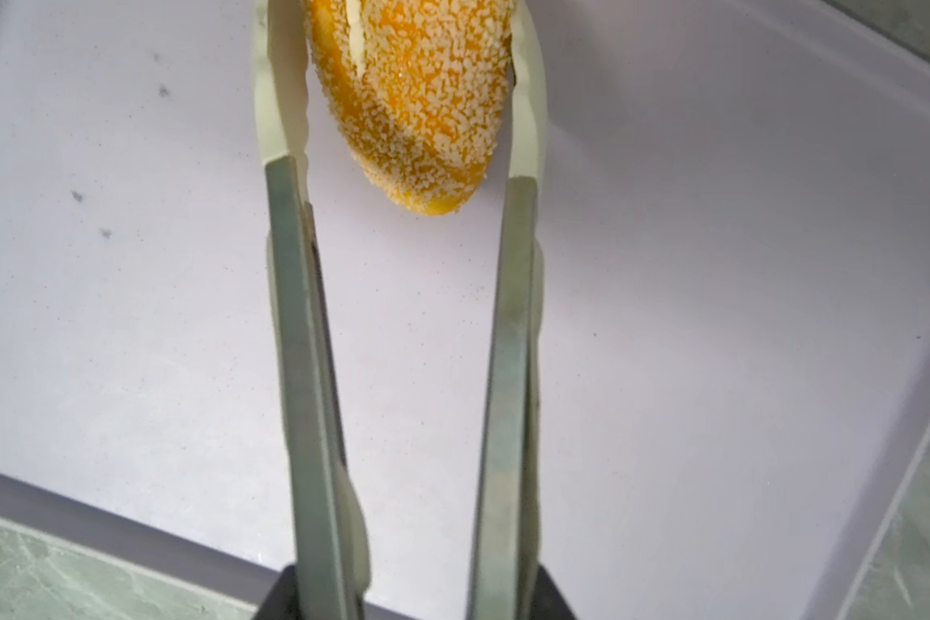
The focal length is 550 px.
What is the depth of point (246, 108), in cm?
19.2
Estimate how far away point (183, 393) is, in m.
0.202
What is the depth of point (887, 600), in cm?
24.5
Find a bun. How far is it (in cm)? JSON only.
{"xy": [409, 46], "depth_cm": 14.8}
